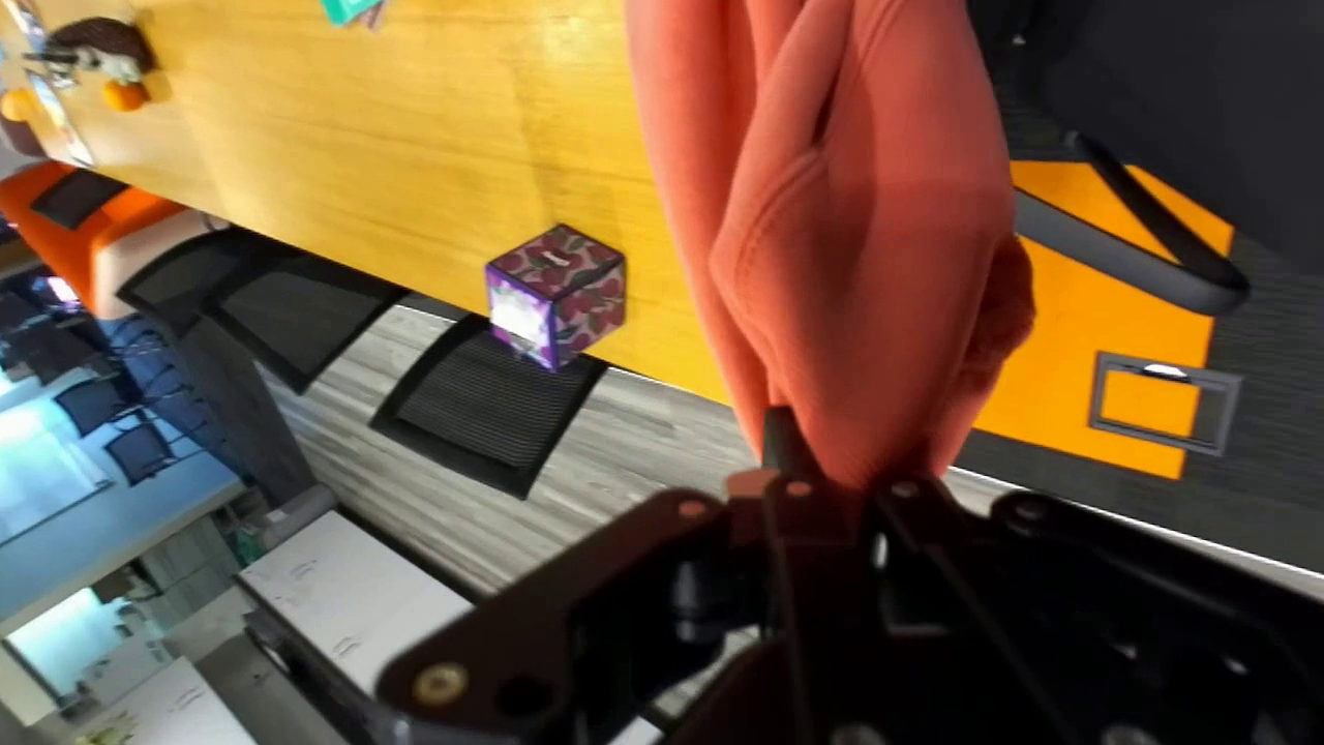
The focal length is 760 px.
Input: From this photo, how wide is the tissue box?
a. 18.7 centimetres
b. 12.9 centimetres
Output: a
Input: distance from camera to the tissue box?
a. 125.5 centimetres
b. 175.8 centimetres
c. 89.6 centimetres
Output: c
